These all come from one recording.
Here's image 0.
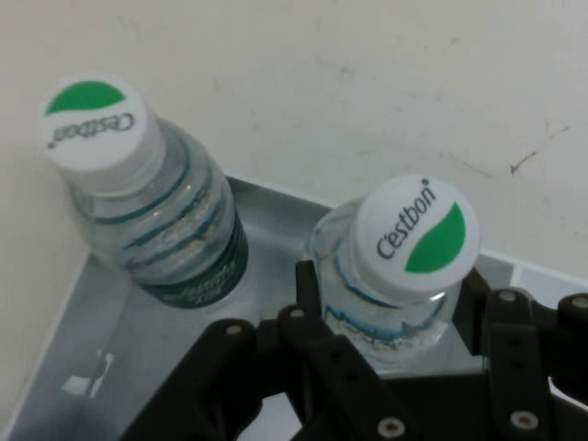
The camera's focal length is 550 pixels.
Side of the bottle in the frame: left.
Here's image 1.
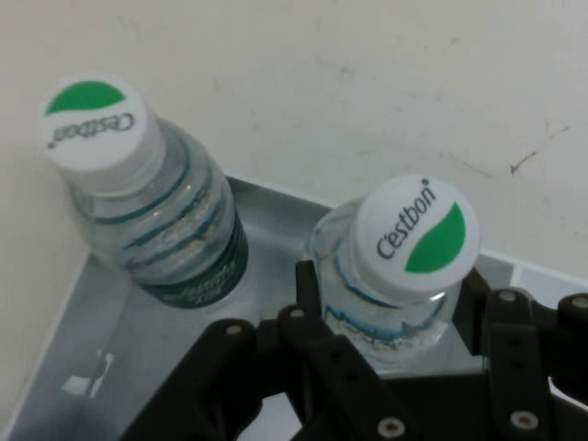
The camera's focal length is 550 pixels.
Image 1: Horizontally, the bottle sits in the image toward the left.
